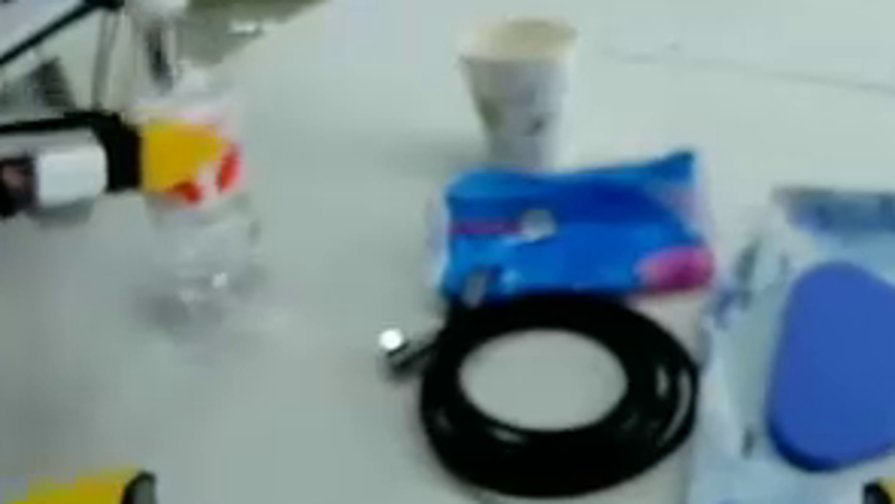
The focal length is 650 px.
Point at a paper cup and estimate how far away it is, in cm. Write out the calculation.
Position in the image: (520, 101)
Opposite edges: (471, 94), (565, 94)
Size in pixels = 565 − 471 = 94 px
Real size ≈ 5.5 cm
Depth = focal length × real size ÷ size in pixels = 650 × 5.5 ÷ 94 = 38.0 cm
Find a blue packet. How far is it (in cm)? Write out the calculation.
Position in the image: (608, 232)
Opposite edges: (444, 242), (698, 219)
Size in pixels = √((698 − 444)² + (242 − 219)²) = 255 px
Real size ≈ 12.7 cm
Depth = focal length × real size ÷ size in pixels = 650 × 12.7 ÷ 255 = 32.4 cm
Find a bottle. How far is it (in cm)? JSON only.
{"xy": [204, 226], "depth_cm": 29.5}
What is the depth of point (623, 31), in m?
0.577
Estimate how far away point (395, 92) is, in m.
0.536
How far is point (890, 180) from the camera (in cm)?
33.4
